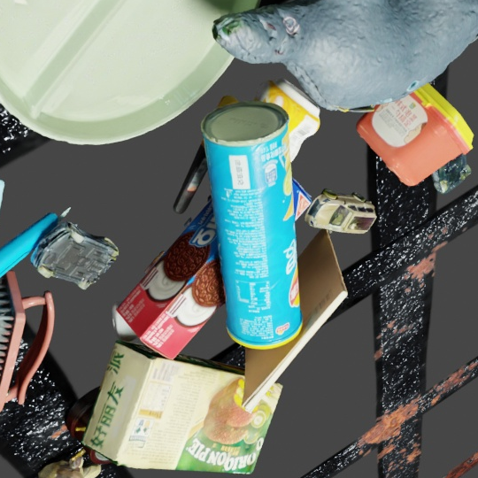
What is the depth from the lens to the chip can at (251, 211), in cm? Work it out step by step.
Edges: (243, 102), (259, 350)
Real size across the view ≈ 21.3 cm
Size in the image = √((259 - 243)² + (350 - 102)²) = 249 px
Focal length ≈ 810 px
Depth = focal length · real size / size in the image = 810 · 21.3 / 249 = 69.3 cm
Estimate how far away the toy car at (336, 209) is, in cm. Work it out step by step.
Edges: (307, 209), (375, 220)
Real size across the view ≈ 7.5 cm
Size in the image = √((375 - 307)² + (220 - 209)²) = 69 px
Depth = focal length · real size / size in the image = 810 · 7.5 / 69 = 88.0 cm
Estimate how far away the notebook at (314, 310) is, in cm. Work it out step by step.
Edges: (326, 231), (248, 410)
Real size across the view ≈ 20.2 cm
Size in the image = √((326 - 248)² + (410 - 231)²) = 195 px
Depth = focal length · real size / size in the image = 810 · 20.2 / 195 = 83.9 cm
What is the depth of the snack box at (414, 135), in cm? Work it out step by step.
Edges: (379, 157), (455, 108)
Real size across the view ≈ 8.9 cm
Size in the image = √((455 - 379)² + (157 - 108)²) = 90 px
Depth = focal length · real size / size in the image = 810 · 8.9 / 90 = 80.1 cm
